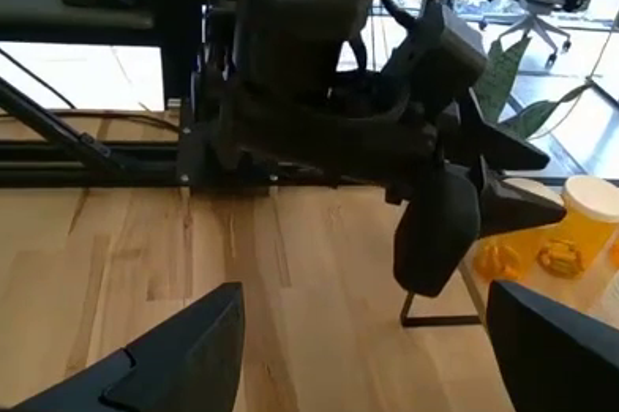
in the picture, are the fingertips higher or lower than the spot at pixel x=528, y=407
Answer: higher
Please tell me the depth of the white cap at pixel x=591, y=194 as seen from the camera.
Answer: around 13.8 inches
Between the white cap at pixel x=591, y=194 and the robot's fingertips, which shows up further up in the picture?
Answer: the white cap at pixel x=591, y=194
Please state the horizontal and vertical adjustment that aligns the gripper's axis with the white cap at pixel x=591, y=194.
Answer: right by 6.8 inches, down by 2.2 inches
